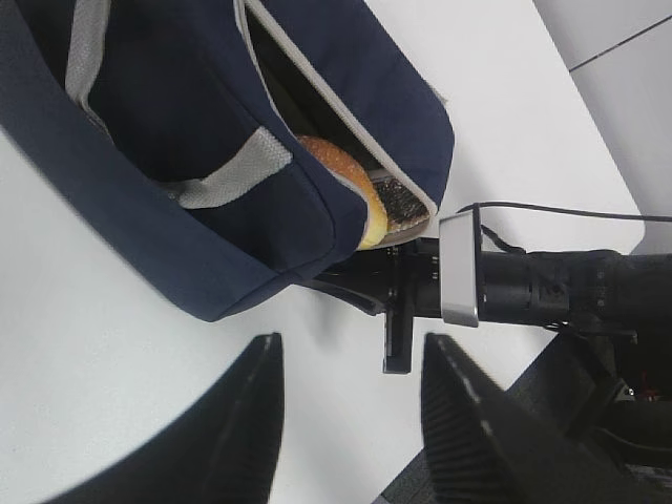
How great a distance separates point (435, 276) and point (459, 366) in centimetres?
24.6

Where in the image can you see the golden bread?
(341, 170)

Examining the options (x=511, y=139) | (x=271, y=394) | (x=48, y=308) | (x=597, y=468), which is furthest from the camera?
(x=511, y=139)

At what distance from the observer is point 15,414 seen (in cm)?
32.2

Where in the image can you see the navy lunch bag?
(156, 135)

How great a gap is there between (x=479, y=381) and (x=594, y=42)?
2.330 ft

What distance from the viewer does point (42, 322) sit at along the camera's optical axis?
33.6 cm

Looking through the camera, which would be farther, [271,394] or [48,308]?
[48,308]

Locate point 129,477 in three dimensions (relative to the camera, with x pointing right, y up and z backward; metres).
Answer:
(-0.026, -0.030, -0.065)

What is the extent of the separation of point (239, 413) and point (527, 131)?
1.978 feet

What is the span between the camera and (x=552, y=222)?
23.81 inches

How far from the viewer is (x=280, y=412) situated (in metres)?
0.115

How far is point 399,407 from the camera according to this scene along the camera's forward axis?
45.6cm

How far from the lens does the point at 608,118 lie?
0.694m

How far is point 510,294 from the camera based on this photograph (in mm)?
320

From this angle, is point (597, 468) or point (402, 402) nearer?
point (597, 468)

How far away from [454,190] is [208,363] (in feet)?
0.989

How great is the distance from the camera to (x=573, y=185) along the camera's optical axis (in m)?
0.639

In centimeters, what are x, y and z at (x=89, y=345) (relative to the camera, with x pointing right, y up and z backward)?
(-16.4, -7.4, -34.6)
